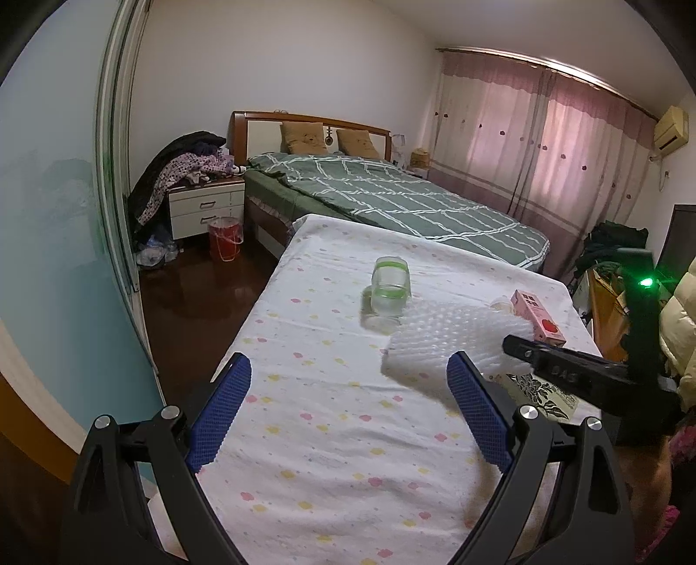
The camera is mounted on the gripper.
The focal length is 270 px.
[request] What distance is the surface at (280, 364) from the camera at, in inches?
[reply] 9.8 inches
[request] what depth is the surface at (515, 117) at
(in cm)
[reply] 221.9 centimeters
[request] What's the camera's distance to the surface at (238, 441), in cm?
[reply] 17.3 centimeters
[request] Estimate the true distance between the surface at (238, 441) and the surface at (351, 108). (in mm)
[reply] 3076 millimeters
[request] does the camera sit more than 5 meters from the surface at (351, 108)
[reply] no
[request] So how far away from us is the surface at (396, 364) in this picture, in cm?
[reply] 27.3 centimeters
